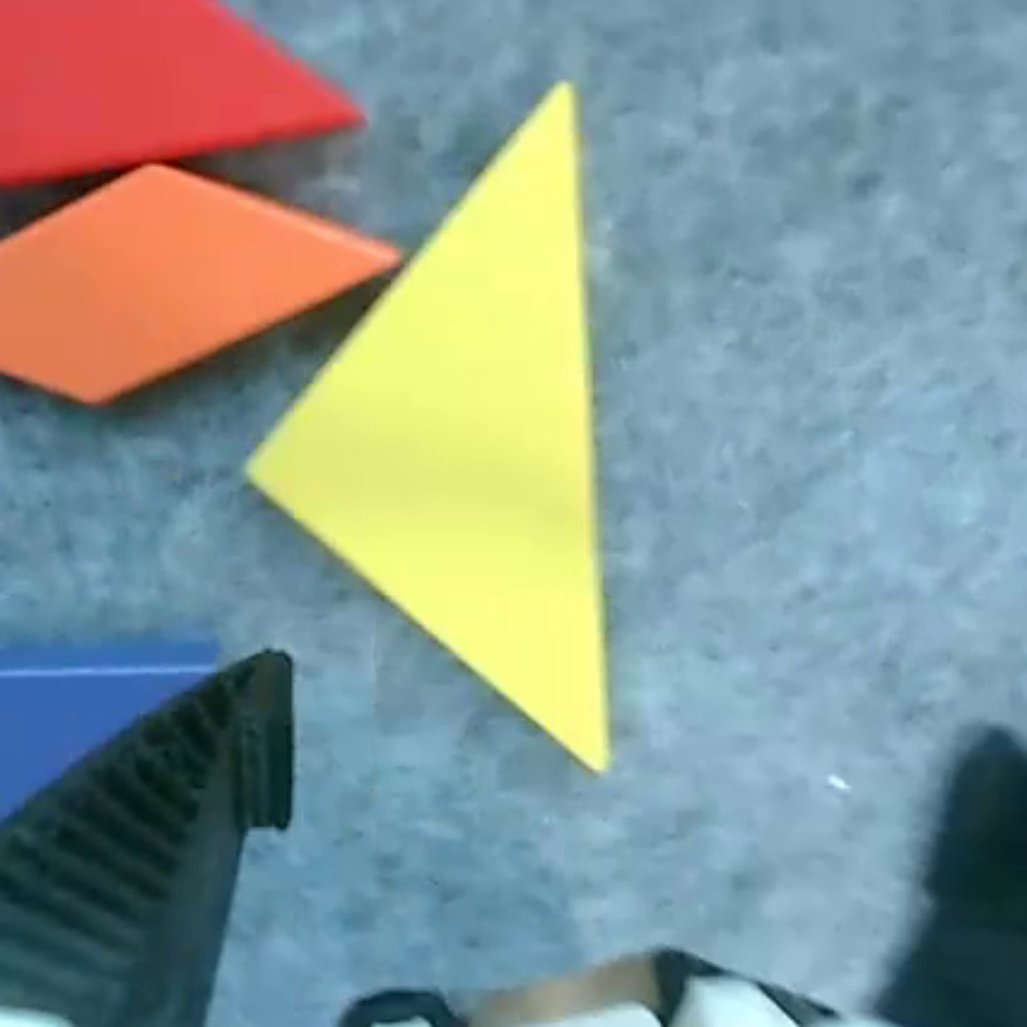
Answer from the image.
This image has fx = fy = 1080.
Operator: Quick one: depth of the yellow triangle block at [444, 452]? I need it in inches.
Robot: 6.0
